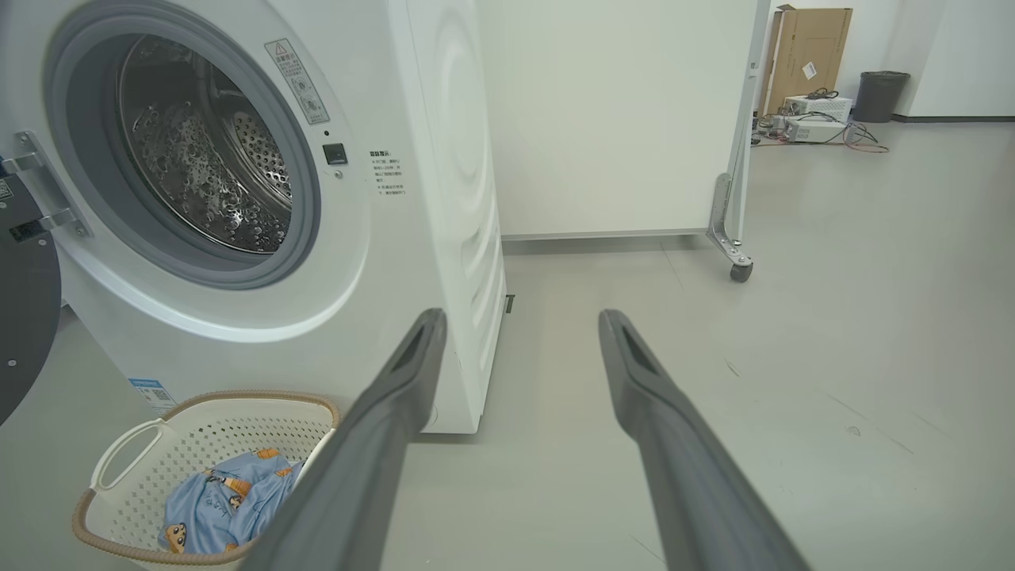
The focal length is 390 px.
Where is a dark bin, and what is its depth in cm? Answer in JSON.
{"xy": [882, 84], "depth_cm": 222.4}
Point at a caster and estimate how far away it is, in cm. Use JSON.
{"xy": [741, 270], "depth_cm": 97.3}
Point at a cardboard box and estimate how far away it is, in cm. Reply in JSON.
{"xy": [809, 30], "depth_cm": 234.7}
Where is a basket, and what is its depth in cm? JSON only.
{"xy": [231, 423], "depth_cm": 60.0}
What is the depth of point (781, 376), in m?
0.716
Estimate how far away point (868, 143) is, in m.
2.030
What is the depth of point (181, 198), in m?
0.597
